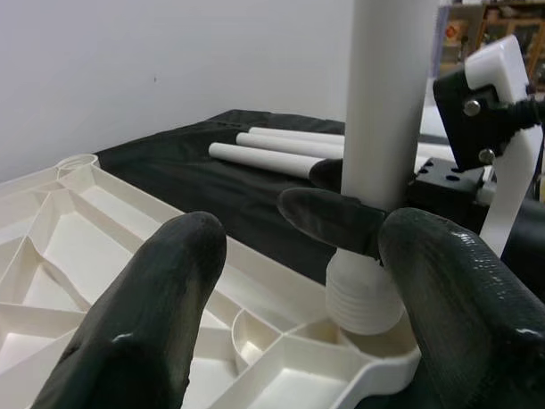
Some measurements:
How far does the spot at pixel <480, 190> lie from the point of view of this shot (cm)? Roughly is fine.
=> 16 cm
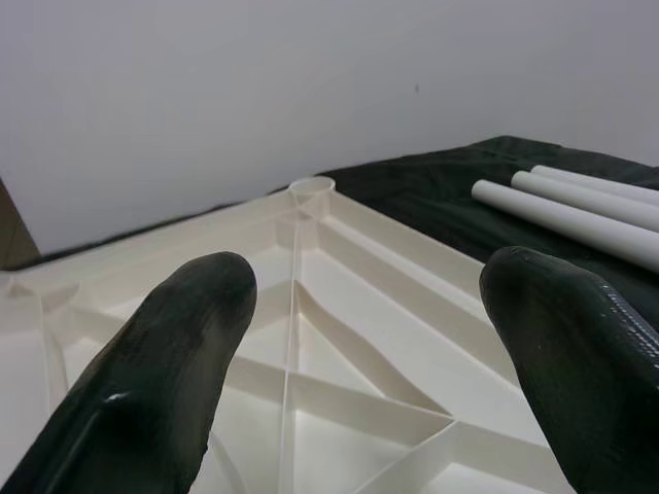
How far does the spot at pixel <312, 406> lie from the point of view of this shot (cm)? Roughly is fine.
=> 23 cm
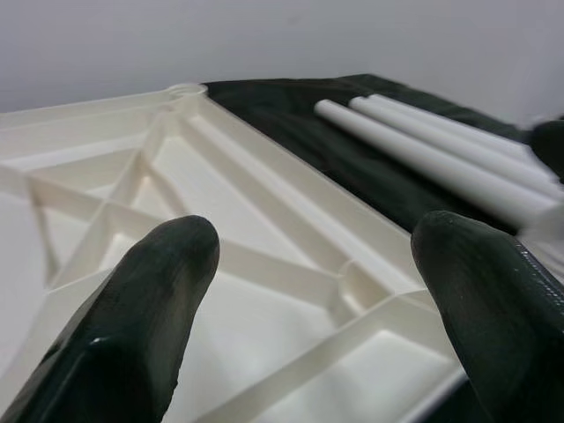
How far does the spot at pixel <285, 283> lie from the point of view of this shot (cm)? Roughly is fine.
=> 23 cm
